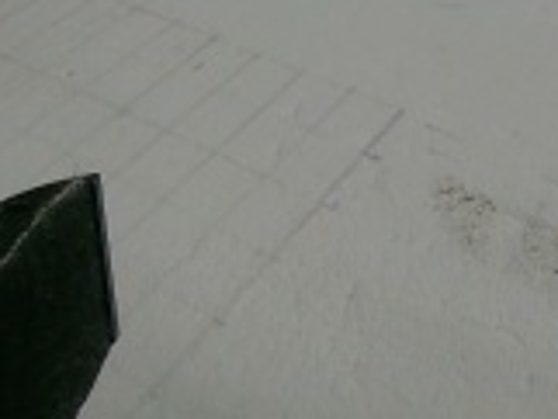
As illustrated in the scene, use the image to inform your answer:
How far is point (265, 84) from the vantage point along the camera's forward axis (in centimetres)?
25.4

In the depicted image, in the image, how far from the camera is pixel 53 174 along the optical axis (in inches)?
9.12

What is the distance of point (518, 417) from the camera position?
16.6cm

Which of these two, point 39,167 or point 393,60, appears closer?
point 39,167

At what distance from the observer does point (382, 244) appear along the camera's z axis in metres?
0.203

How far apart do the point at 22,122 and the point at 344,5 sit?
0.124 m

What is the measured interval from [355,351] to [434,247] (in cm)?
3.9

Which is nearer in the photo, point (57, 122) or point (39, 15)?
point (57, 122)

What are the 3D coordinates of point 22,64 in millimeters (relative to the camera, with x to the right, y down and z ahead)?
(-90, -52, 273)

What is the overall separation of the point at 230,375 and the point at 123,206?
0.066 metres

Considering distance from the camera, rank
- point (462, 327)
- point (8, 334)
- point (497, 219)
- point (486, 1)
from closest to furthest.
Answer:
point (8, 334) < point (462, 327) < point (497, 219) < point (486, 1)

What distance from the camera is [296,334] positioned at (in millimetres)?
186

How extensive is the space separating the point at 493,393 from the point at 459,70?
0.401 ft

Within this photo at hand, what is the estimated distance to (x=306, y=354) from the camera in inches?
7.16

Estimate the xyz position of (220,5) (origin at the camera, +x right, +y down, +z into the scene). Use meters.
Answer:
(-0.022, -0.079, 0.291)

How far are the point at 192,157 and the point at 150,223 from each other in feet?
0.091

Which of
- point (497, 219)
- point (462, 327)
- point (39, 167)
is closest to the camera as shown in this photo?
point (462, 327)

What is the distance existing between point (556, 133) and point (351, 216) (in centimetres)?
7.2

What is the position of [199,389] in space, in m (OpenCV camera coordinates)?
(-0.018, 0.042, 0.178)

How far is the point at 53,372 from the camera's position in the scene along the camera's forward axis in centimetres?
8.8

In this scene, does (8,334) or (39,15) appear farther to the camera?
(39,15)

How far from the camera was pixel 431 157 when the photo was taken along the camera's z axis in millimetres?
225

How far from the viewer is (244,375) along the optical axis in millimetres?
180
